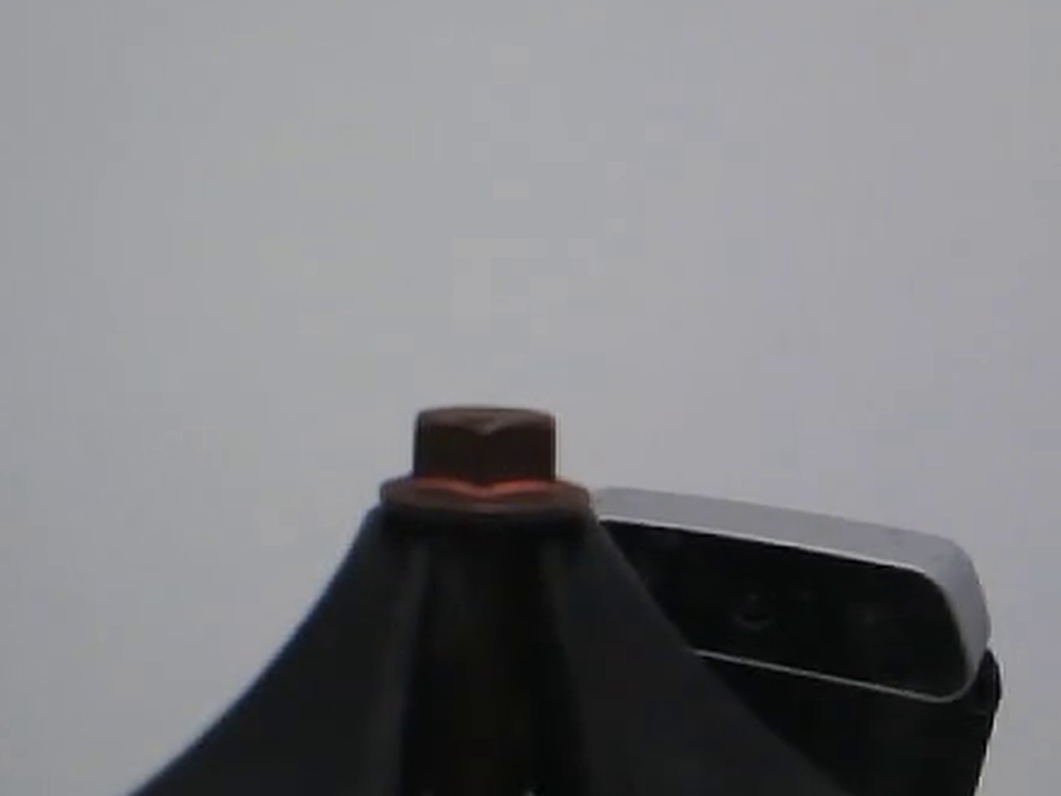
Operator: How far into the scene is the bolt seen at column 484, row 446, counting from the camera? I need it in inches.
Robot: 4.3 inches
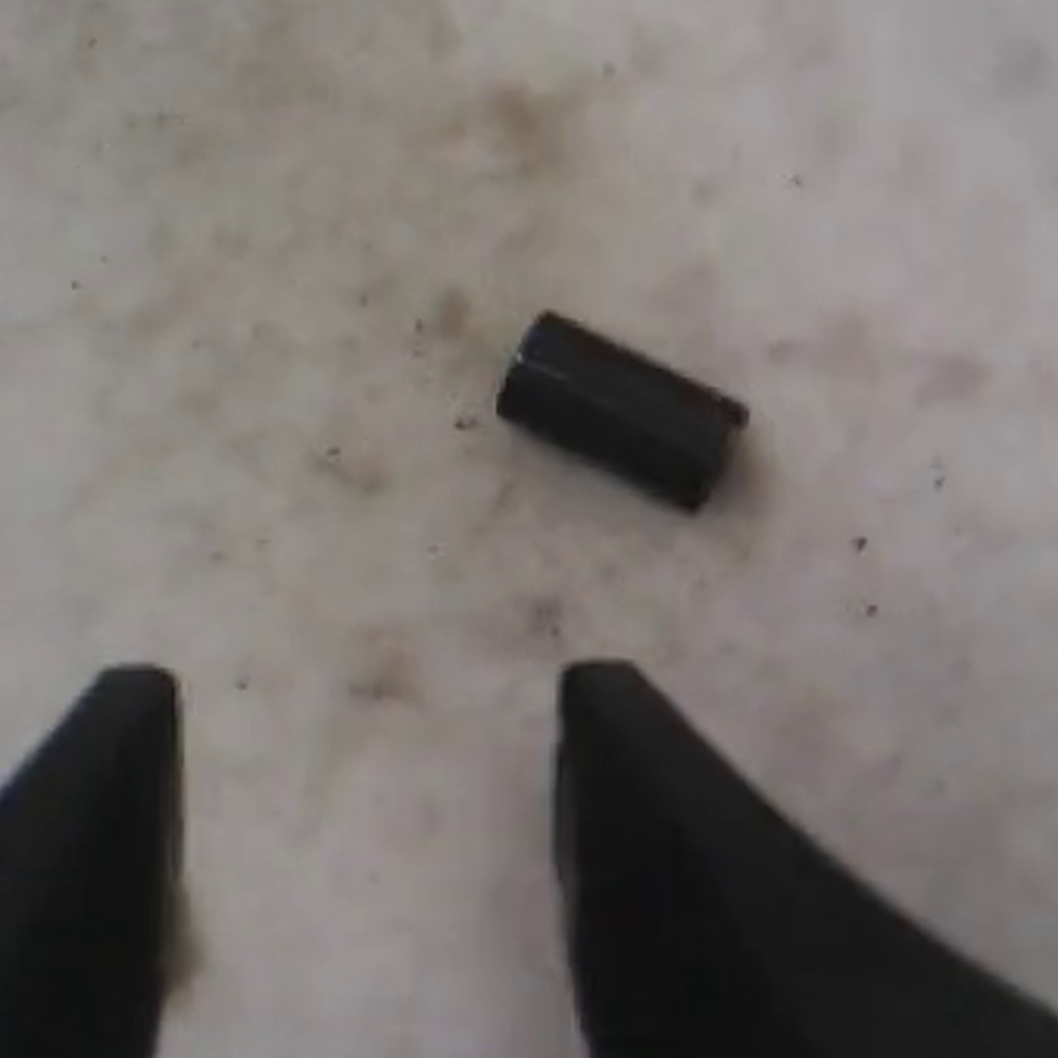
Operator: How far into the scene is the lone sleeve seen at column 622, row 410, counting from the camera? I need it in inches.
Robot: 8.3 inches
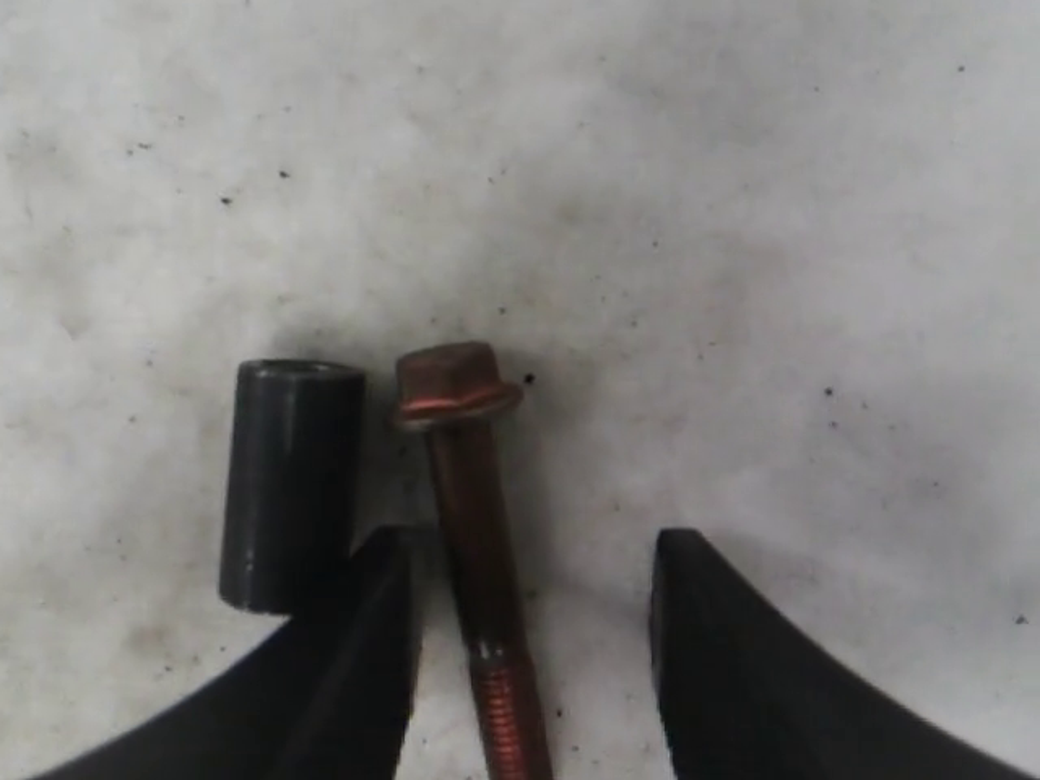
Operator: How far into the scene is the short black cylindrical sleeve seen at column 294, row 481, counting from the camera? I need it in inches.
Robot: 4.3 inches
